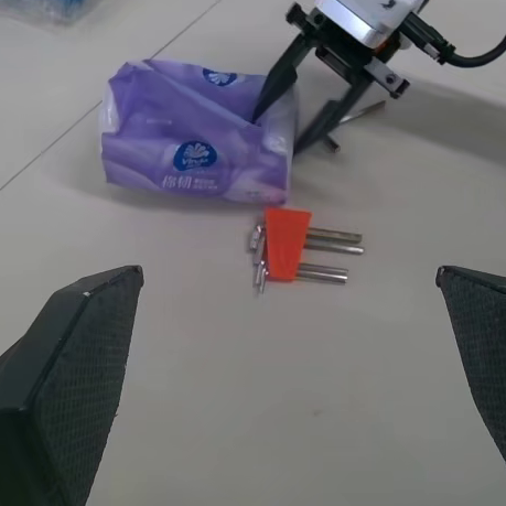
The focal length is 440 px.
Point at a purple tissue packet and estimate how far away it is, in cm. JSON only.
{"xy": [189, 143], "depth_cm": 26.6}
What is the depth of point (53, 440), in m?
0.061
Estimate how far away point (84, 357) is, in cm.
7.1
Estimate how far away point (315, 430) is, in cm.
19.6
